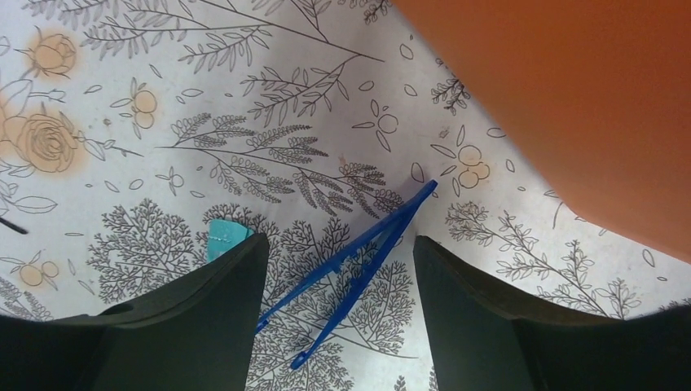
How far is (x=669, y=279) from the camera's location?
14.9cm

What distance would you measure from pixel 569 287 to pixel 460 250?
51mm

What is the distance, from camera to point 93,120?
15.6 cm

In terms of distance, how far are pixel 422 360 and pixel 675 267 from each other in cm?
11.6

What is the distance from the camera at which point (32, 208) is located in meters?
0.17

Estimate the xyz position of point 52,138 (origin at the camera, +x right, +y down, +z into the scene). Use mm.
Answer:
(-135, -28, 159)

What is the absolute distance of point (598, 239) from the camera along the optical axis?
0.487 feet

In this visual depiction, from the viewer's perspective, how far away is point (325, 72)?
0.14m

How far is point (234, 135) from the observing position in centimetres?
15.2

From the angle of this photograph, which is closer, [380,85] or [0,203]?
[380,85]

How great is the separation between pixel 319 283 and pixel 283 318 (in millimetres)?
26

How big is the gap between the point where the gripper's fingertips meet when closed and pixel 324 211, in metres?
0.02

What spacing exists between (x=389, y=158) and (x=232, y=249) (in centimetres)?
7.3

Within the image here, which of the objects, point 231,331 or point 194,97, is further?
point 194,97

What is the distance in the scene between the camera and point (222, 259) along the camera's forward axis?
11.3cm

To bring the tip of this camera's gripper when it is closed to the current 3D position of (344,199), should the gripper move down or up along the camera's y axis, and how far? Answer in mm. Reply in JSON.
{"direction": "up", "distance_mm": 19}

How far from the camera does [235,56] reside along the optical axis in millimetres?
146

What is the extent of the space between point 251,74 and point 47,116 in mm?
97

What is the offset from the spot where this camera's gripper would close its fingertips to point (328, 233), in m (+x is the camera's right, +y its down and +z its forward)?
(-0.006, -0.004, 0.007)

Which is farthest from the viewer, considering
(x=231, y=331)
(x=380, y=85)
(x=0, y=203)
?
(x=0, y=203)

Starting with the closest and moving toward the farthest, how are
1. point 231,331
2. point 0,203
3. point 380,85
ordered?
point 231,331 < point 380,85 < point 0,203

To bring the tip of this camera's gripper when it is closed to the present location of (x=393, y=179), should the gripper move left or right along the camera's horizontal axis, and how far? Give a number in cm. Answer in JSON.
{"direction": "right", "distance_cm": 2.2}

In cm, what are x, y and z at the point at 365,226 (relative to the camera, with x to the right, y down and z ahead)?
(0.8, 1.2, 15.5)

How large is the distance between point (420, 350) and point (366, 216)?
6.9cm

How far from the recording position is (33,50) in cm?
15.2

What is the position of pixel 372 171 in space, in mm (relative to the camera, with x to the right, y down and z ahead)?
(11, -12, 150)
